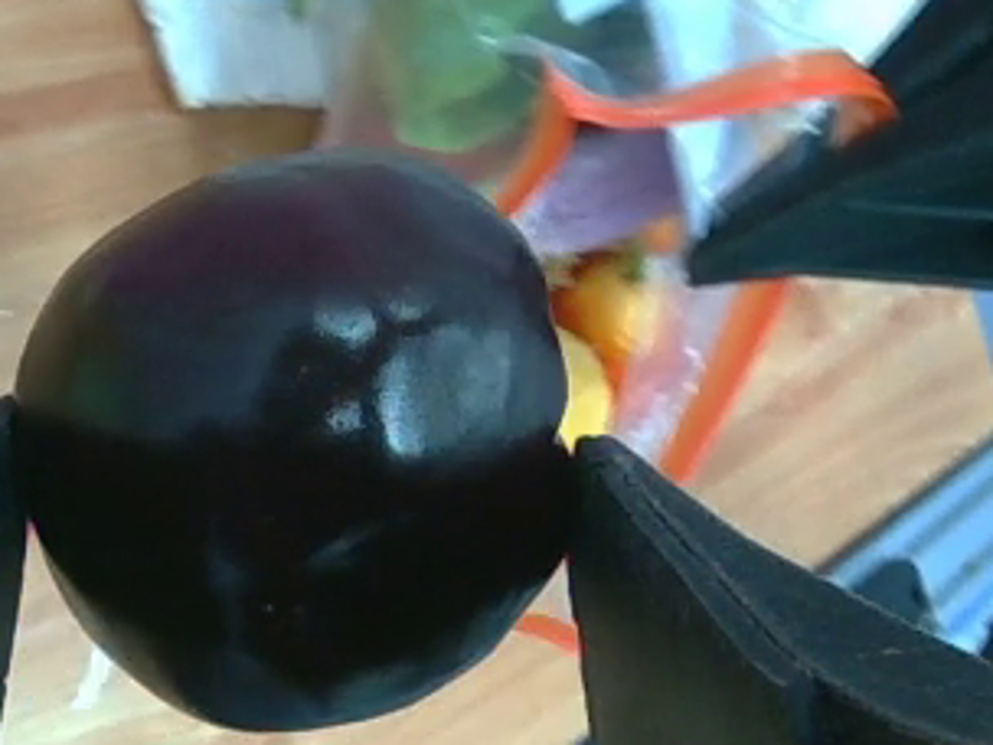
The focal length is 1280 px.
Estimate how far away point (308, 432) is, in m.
0.117
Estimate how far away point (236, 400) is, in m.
0.117
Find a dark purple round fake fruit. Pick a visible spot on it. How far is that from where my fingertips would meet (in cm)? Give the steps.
Where the fingertips would meet: at (301, 448), depth ≈ 14.9 cm
Dark purple round fake fruit: at (295, 442), depth ≈ 11.7 cm
Forward = object depth − fingertip depth = 11.7 − 14.9 = -3.2 cm
Right of the fingertips ≈ 0.0 cm
Down from the fingertips ≈ -0.5 cm
Distance = √(forward² + right² + down²) = √((-3.2)² + 0.0² + (-0.5)²) = 3.2 cm
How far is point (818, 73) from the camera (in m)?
0.256
